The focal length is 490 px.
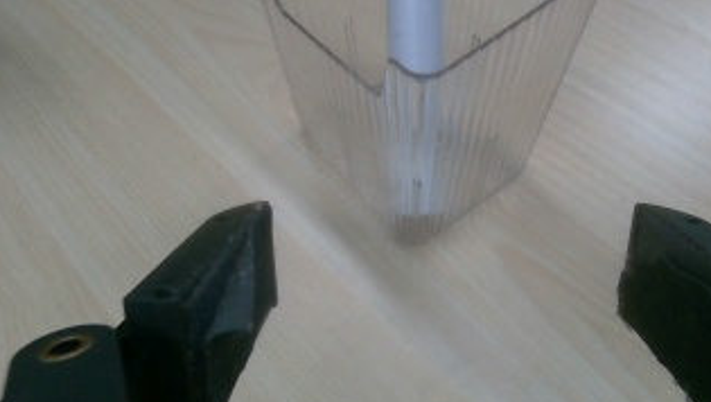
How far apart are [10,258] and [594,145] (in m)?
0.294

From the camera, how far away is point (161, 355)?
0.069 meters

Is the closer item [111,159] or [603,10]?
[111,159]

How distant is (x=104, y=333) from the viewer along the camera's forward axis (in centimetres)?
6.8

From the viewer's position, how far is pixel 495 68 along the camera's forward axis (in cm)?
15.3

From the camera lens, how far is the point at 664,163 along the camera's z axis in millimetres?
246

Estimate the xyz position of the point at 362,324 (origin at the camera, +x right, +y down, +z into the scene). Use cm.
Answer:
(0.3, 5.2, 21.0)

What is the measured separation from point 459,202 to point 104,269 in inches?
6.43

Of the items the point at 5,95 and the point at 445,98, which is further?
the point at 5,95

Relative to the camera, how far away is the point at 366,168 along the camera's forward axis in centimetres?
21.5

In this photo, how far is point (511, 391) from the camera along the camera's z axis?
0.189 m

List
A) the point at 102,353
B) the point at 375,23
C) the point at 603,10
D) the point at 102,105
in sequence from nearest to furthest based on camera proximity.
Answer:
the point at 102,353 → the point at 375,23 → the point at 102,105 → the point at 603,10

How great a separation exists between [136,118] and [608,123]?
0.266m

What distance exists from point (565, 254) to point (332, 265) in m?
0.108

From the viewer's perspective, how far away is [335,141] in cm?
23.1

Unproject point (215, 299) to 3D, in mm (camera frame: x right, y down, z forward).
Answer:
(-20, 14, 74)

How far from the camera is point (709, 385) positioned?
0.231 feet

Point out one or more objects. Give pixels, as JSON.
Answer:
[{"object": "cup", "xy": [434, 71]}]
